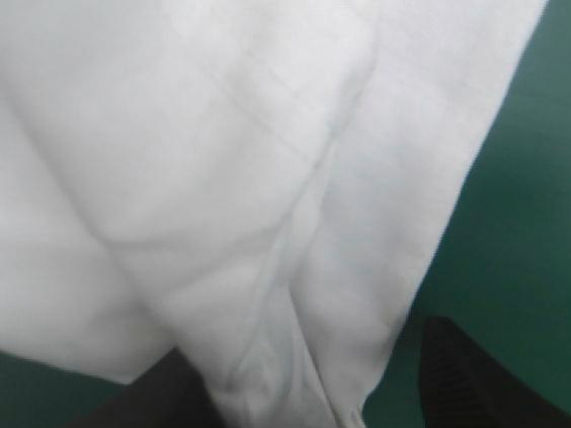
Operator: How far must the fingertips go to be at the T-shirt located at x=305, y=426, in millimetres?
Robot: 21 millimetres.
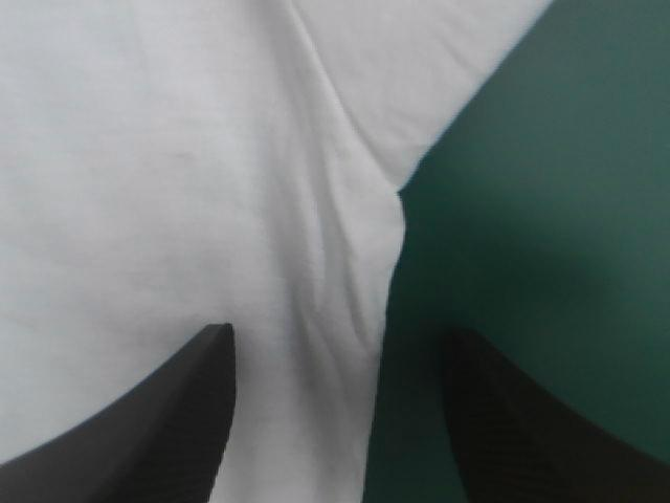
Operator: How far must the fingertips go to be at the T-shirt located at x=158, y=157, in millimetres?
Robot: 64 millimetres.
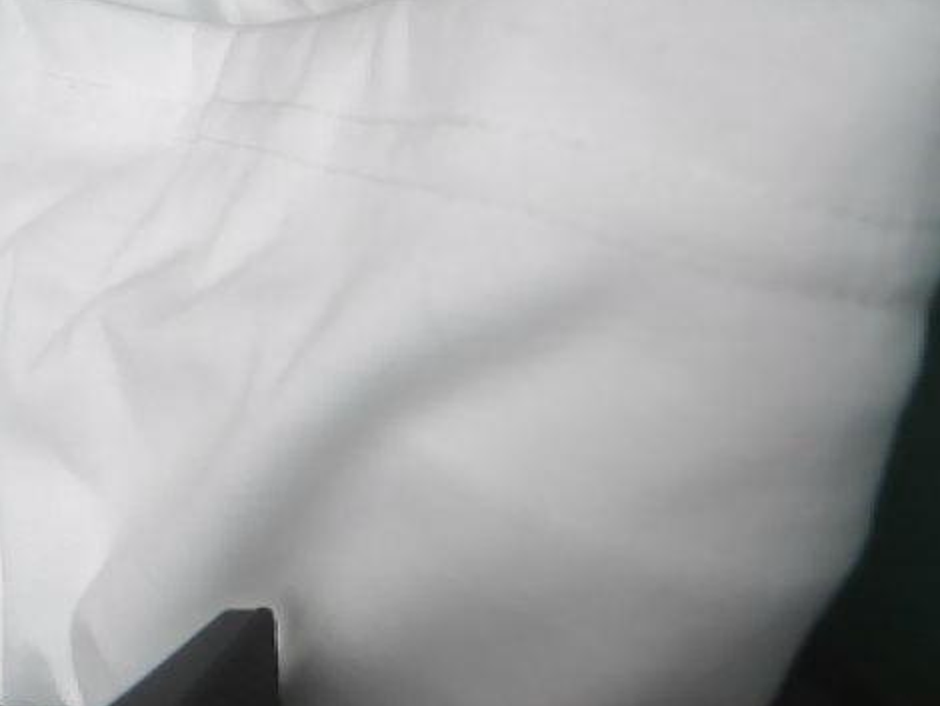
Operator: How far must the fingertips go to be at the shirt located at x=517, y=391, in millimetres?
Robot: 42 millimetres.
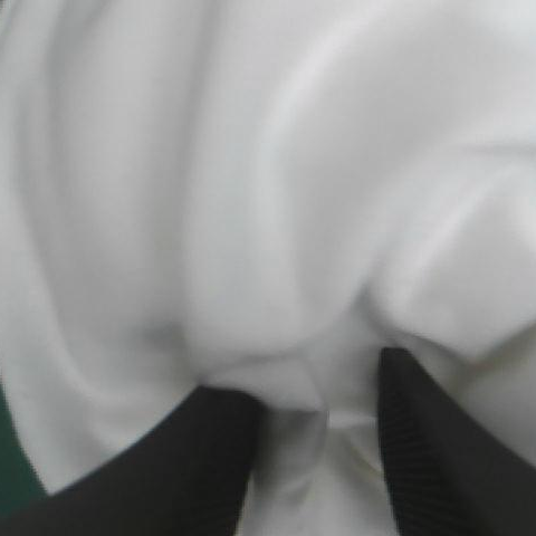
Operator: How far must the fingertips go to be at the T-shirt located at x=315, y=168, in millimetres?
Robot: 49 millimetres.
